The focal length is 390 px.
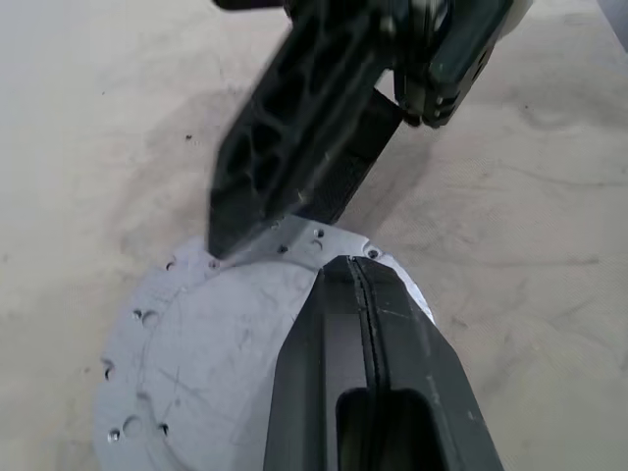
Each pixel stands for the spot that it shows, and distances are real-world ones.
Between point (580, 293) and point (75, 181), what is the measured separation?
20.2 centimetres

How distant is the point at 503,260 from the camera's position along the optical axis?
0.429 ft

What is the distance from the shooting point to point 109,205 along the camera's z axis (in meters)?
0.164

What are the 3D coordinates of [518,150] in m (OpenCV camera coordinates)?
(0.080, -0.034, 0.151)

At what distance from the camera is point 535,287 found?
0.125 m

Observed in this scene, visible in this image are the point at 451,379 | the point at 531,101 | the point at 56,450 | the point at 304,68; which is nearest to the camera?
the point at 451,379

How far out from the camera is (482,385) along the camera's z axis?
11.3 cm

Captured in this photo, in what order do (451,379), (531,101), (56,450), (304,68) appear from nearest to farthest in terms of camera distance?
1. (451,379)
2. (304,68)
3. (56,450)
4. (531,101)

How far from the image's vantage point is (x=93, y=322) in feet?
0.434

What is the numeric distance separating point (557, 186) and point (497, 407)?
8.3cm

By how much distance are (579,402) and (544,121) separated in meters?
0.107

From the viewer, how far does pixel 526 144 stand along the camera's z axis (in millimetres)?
152

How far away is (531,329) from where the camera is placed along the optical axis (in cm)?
11.9

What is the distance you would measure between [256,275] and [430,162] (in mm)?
81

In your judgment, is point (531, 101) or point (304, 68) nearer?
point (304, 68)

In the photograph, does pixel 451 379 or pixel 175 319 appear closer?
pixel 451 379

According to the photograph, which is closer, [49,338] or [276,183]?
[276,183]

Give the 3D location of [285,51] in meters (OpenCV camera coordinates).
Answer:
(-0.006, -0.040, 0.083)

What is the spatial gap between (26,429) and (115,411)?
0.104 feet

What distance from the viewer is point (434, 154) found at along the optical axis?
0.155 meters

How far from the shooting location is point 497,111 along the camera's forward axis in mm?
161

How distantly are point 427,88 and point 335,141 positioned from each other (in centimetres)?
3.0

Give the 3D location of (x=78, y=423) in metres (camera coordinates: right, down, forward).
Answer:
(-0.071, 0.056, 0.116)
